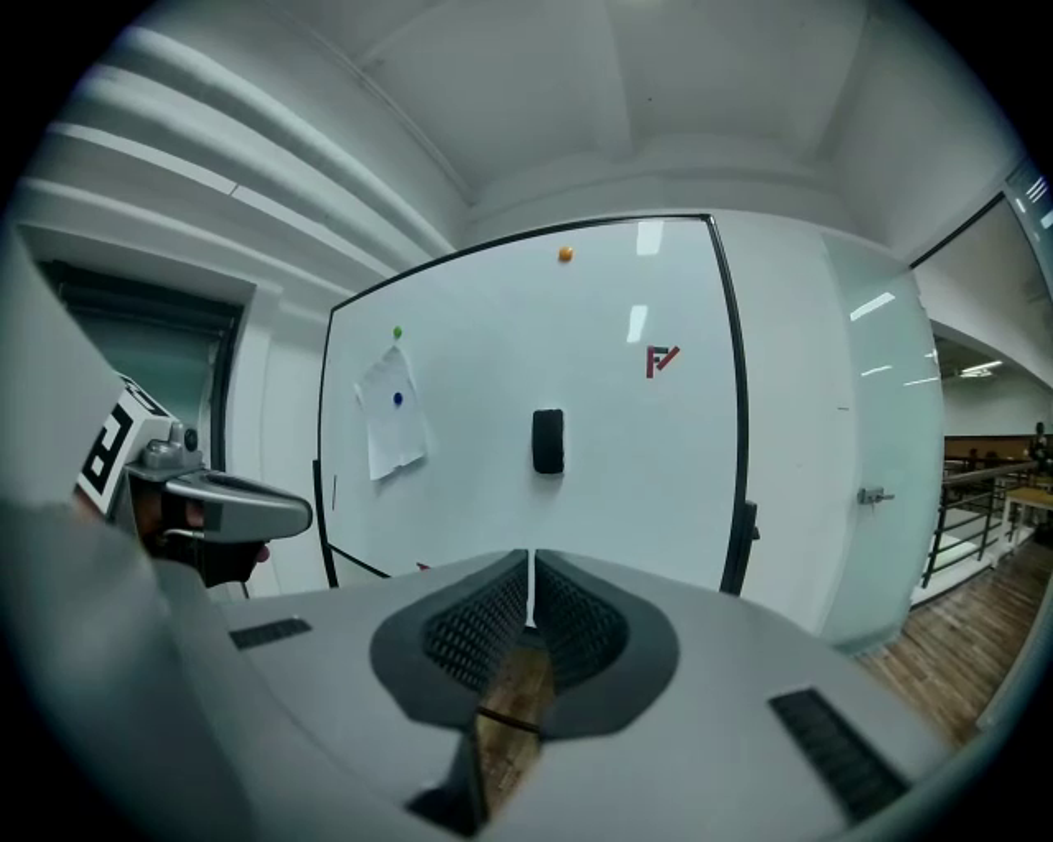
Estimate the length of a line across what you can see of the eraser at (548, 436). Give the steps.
Physical size ≈ 11.5 cm
Endpoints: (548, 408), (548, 474)
Size in pixels = 474 − 408 = 66 px
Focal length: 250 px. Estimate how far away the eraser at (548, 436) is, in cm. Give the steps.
Distance = focal length × physical size / size in pixels = 250 × 11.5 / 66 = 43.6 cm
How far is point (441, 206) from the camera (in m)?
1.416
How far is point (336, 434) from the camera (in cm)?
69.7
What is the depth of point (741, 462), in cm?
34.7
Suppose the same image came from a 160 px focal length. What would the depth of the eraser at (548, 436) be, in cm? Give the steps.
Distance = focal length × physical size / size in pixels = 160 × 11.5 / 66 = 27.9 cm
